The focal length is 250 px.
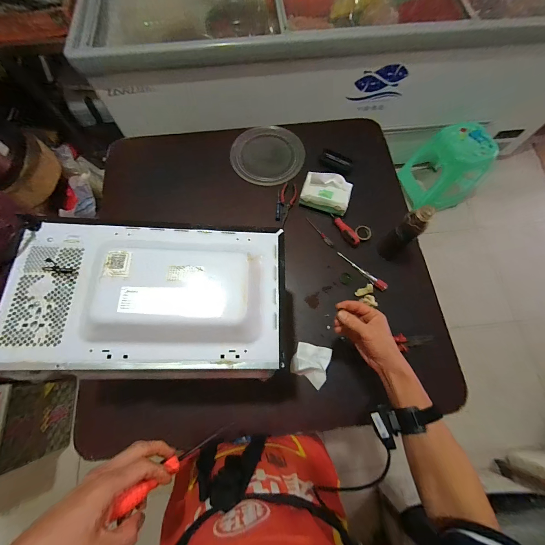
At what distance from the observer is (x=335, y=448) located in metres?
1.219

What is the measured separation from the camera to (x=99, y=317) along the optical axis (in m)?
0.360

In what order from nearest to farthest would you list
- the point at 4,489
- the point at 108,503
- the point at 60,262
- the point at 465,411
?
the point at 108,503 → the point at 60,262 → the point at 4,489 → the point at 465,411

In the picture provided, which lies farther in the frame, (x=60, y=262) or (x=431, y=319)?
(x=431, y=319)

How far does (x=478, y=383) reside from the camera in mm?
1552

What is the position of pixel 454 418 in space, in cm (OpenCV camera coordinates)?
(111.1, 89.0, 155.2)

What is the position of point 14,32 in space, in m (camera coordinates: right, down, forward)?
(-1.193, -1.111, 1.175)

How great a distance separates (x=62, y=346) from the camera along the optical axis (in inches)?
14.31

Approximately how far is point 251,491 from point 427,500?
252 mm

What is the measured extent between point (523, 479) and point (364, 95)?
188.2 cm

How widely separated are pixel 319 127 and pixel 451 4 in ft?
3.142

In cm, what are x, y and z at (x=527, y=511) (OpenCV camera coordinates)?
(96.1, 90.3, 95.9)

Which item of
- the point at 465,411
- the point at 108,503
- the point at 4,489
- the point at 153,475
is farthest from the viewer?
the point at 465,411

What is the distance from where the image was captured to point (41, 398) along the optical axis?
1.110 meters

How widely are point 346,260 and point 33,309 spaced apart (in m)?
0.679

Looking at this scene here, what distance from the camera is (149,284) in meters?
0.373

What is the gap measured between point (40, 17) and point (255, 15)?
108.4cm

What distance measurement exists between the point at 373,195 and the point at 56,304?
2.884 feet

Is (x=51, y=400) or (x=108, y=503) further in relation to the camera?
(x=51, y=400)

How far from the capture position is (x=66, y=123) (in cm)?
159.8

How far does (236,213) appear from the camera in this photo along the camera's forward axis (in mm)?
833

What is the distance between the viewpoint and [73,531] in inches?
9.77

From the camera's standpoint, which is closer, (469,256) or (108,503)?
(108,503)
